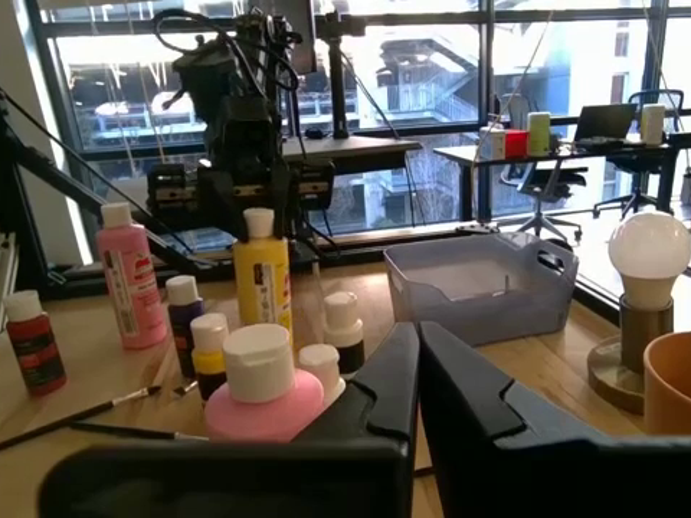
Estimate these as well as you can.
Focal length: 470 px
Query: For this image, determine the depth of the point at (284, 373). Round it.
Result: 19 centimeters
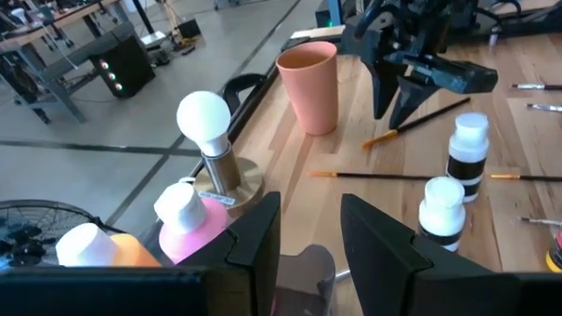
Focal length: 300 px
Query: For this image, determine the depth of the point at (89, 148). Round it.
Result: 255 centimeters
